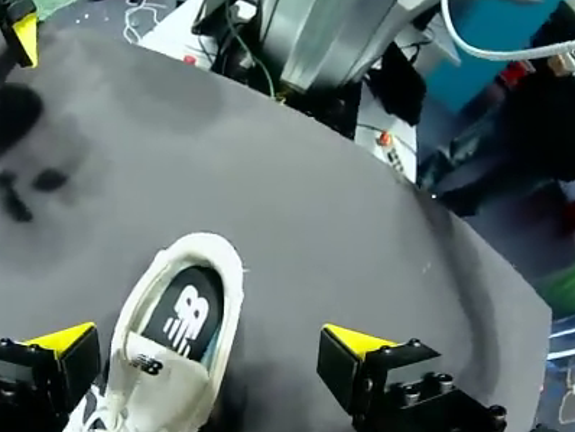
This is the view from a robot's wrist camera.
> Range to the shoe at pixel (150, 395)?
Roughly 0.158m
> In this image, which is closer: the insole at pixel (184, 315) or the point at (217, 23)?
The insole at pixel (184, 315)
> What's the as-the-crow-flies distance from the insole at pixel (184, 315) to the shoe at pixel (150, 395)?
Roughly 0.063m
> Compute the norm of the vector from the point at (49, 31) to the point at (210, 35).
Roughly 0.475m
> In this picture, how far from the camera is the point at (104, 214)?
Roughly 0.268m
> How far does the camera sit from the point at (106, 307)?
Roughly 0.238m
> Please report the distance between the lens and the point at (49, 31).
Roughly 0.319m
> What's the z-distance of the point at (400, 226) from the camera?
Roughly 0.413m
